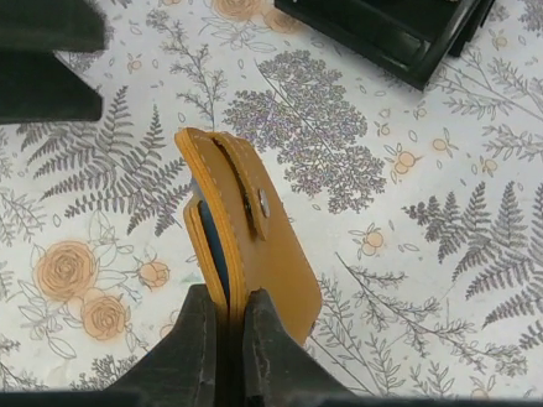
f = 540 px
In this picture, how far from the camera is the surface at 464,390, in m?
~0.29 metres
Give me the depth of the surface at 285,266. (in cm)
~16 centimetres
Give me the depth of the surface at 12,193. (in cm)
~35 centimetres
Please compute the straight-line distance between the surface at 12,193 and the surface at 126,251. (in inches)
~4 inches
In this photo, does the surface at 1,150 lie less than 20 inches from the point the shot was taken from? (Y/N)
Y
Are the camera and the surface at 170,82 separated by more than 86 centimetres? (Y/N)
N
